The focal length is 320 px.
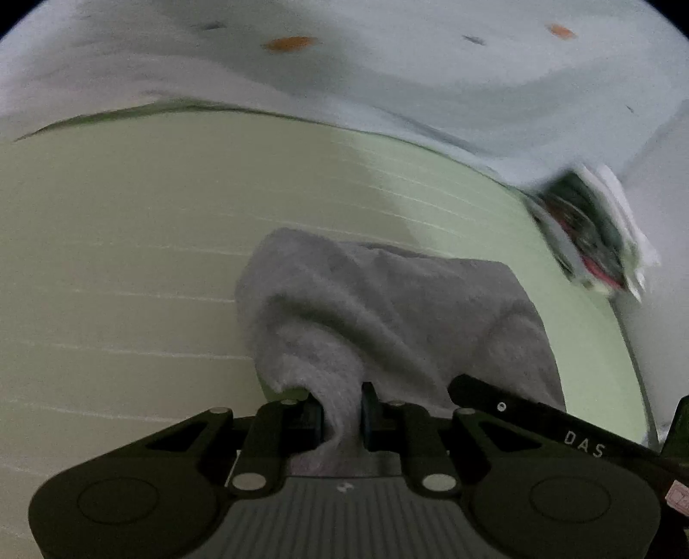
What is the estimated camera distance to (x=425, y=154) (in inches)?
21.03

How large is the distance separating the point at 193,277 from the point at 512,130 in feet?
2.105

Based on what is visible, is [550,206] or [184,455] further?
[550,206]

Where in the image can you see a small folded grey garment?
(388,308)

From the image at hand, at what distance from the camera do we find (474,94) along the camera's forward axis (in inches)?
17.31

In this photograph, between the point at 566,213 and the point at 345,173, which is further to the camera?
the point at 566,213

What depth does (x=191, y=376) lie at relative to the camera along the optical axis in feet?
0.645

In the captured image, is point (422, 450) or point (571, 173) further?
point (571, 173)

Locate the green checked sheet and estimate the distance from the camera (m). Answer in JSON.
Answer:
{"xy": [130, 259], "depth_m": 0.212}

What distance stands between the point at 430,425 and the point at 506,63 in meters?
0.601

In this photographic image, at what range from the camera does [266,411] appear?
92 millimetres

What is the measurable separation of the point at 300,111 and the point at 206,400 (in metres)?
0.413

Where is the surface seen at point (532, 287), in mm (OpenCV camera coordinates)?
(314, -31, 469)

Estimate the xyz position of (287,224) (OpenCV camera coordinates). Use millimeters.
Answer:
(-56, -79, 298)

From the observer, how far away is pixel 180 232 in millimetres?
242

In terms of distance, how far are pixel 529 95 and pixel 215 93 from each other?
0.554 meters

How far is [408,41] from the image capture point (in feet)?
1.134

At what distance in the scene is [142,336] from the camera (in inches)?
7.59

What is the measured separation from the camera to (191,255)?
0.238 m
